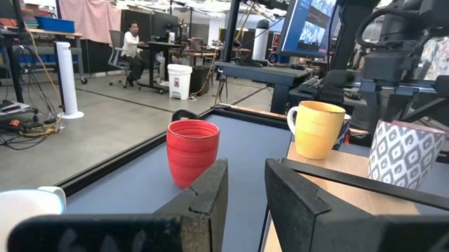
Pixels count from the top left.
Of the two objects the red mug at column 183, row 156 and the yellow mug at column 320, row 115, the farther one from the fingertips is the yellow mug.
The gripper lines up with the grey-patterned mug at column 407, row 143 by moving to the right.
